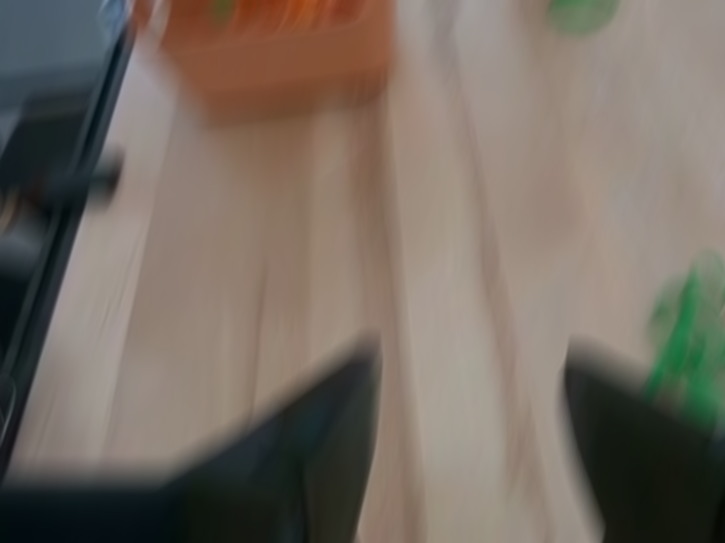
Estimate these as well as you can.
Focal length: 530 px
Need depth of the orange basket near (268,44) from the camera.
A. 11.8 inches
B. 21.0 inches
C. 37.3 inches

A. 11.8 inches

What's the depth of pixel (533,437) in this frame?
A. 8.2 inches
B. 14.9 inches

A. 8.2 inches

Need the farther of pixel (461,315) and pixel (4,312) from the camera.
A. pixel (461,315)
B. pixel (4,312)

B. pixel (4,312)

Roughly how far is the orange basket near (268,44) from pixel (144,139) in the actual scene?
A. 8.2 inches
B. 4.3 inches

B. 4.3 inches

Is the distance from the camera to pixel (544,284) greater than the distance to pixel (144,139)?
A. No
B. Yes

A. No

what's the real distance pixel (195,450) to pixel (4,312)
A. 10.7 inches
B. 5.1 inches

B. 5.1 inches

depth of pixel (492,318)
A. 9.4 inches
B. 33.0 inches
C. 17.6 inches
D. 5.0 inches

A. 9.4 inches

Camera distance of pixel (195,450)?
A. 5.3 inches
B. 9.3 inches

B. 9.3 inches

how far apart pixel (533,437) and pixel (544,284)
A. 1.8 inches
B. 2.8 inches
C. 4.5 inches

B. 2.8 inches

